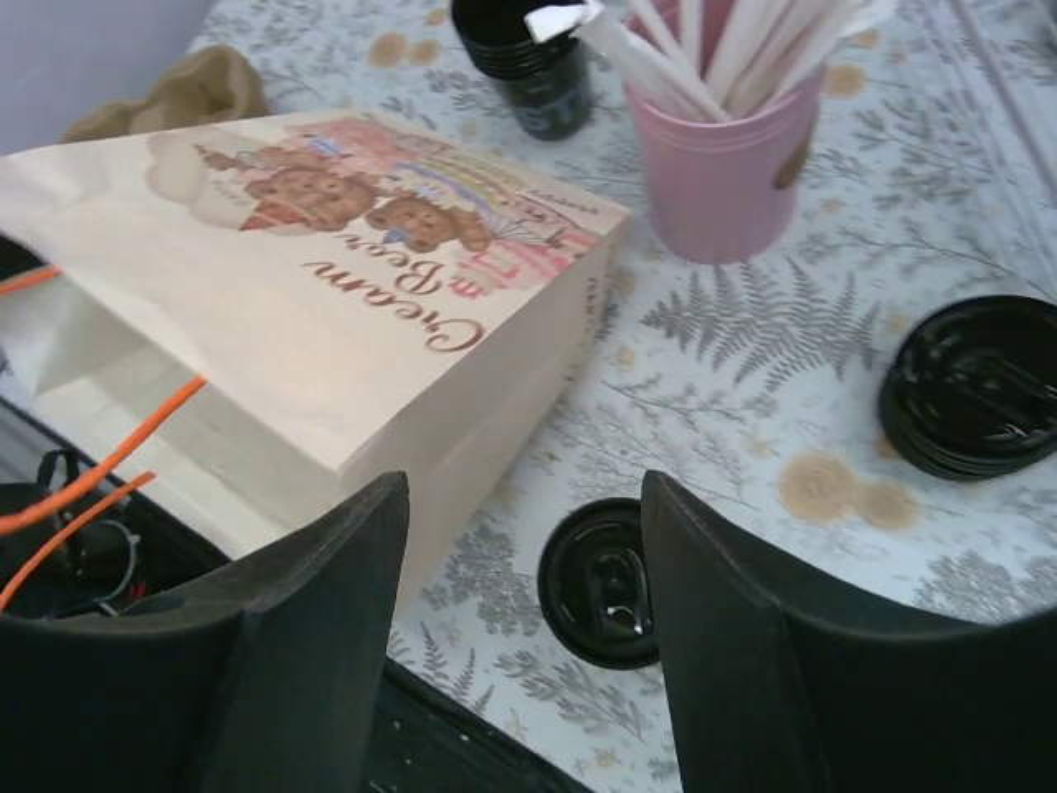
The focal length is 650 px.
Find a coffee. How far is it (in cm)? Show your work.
Position in the image: (550, 96)
Endpoints: (493, 81), (563, 35)
Size in pixels = √((563 − 493)² + (81 − 35)²) = 84 px
True size ≈ 5.6 cm
Depth = focal length × true size ÷ size in pixels = 650 × 5.6 ÷ 84 = 43.3 cm
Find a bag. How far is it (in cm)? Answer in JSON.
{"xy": [316, 281], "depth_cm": 27.8}
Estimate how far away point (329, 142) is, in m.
0.37
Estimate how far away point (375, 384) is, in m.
0.25
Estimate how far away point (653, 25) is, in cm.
35.0
